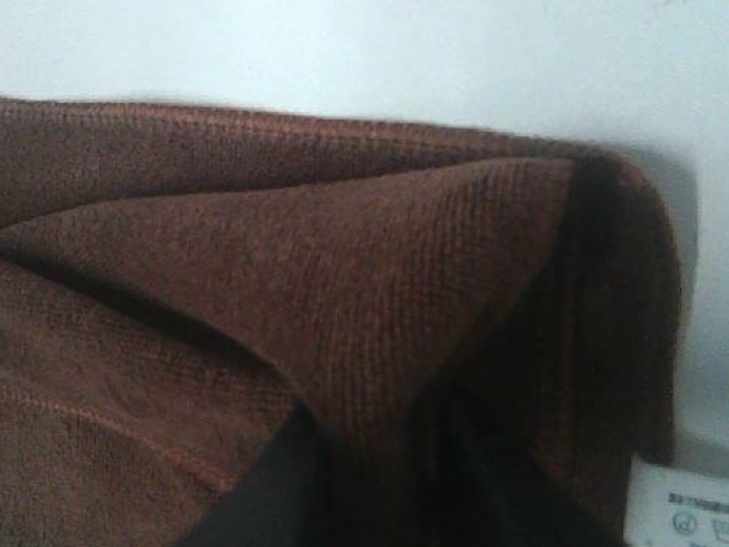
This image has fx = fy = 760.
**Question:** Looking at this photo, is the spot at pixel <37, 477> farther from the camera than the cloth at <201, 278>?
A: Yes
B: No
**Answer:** A: Yes

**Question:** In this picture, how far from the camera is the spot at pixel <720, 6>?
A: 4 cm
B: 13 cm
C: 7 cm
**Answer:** B: 13 cm

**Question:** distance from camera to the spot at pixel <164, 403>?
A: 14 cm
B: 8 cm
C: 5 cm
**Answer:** A: 14 cm

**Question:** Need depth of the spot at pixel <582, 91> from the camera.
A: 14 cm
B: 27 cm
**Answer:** A: 14 cm

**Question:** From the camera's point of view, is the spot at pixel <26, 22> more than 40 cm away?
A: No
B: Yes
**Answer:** A: No

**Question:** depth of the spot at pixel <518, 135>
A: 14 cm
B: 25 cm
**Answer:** A: 14 cm

